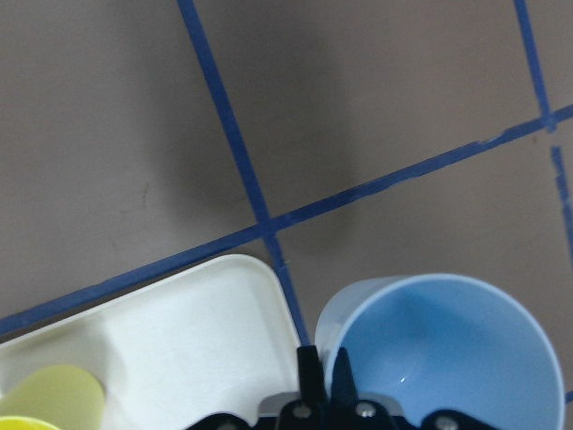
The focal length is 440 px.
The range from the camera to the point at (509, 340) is 17.6 centimetres.
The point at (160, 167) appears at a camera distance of 28.9 centimetres.
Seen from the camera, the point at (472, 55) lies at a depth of 32.6 centimetres.
